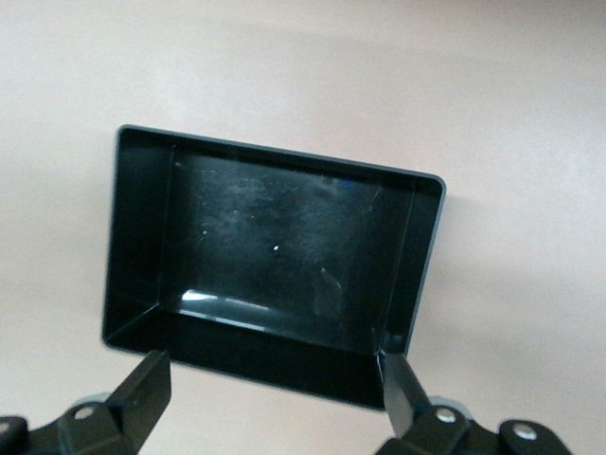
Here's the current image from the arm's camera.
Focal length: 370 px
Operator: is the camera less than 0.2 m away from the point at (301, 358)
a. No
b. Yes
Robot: a.
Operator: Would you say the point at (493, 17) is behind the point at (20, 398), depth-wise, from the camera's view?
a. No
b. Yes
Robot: a.
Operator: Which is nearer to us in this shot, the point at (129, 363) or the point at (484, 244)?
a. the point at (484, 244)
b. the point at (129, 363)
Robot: a.
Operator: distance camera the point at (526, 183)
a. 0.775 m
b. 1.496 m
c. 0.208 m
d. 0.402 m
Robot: d.
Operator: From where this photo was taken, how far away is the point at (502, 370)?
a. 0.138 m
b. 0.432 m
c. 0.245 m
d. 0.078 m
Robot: b.
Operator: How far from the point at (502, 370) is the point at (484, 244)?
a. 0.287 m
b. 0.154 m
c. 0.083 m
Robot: b.
